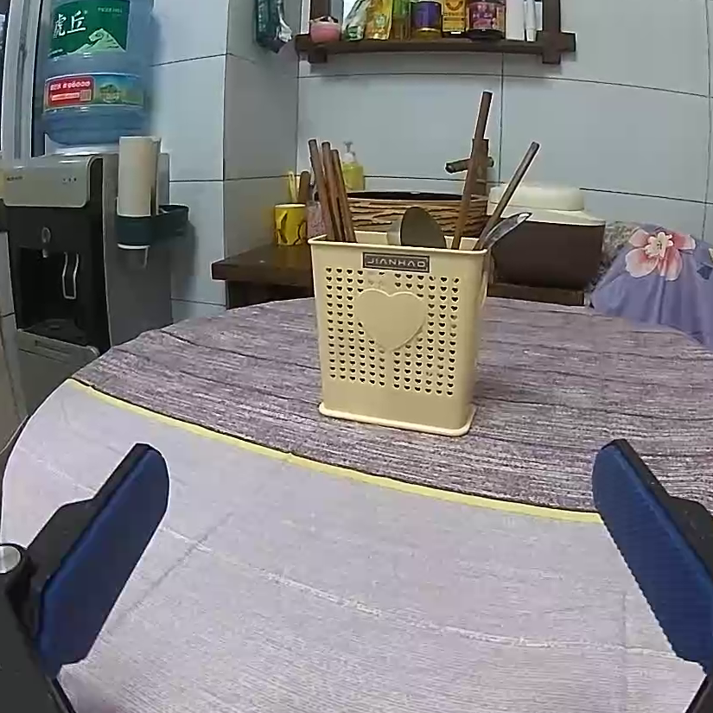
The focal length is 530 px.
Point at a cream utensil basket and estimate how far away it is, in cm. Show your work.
Location: (395, 308)
Edge pixels: (317, 327), (478, 338)
Apparent size = √((478 - 317)² + (338 - 327)²) = 161 px
Physical size ≈ 13.3 cm
Depth = focal length · physical size / apparent size = 530 · 13.3 / 161 = 43.8 cm
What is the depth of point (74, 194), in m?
0.96
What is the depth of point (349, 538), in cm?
30.1
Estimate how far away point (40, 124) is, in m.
1.13
